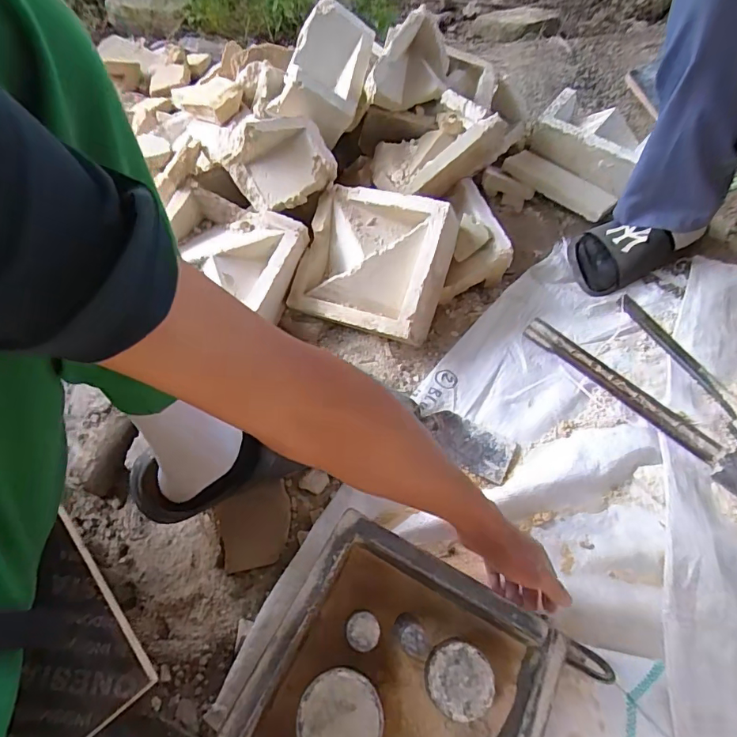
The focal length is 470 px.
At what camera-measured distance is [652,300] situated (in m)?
0.728

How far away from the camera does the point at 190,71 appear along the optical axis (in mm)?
929

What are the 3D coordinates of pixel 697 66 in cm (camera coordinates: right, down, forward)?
(38.7, -35.5, 55.4)

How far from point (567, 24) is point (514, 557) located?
180.6 cm

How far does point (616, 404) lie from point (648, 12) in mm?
1468

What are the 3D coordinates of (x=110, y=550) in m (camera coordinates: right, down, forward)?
(-0.319, 0.225, 0.583)

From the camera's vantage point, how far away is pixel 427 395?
0.666 m

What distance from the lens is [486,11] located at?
5.155 feet

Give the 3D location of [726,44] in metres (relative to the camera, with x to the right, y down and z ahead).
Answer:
(0.401, -0.363, 0.528)

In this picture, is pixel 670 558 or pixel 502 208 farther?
pixel 502 208

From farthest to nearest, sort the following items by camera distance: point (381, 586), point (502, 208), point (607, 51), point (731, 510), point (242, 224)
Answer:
point (607, 51)
point (502, 208)
point (242, 224)
point (731, 510)
point (381, 586)

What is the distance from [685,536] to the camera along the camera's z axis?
0.536 m

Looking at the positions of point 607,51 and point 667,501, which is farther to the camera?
point 607,51

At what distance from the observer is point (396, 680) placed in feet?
1.453

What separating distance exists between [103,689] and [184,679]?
12.4 cm

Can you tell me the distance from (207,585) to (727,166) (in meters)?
0.877

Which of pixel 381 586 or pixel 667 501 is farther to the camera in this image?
pixel 667 501

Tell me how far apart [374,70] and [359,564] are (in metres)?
0.657

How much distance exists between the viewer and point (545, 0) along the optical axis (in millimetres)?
1627

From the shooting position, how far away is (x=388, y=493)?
1.243 ft

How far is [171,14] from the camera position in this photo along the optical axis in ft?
3.367

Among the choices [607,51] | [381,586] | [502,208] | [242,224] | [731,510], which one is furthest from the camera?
[607,51]

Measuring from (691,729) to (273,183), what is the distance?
30.66 inches
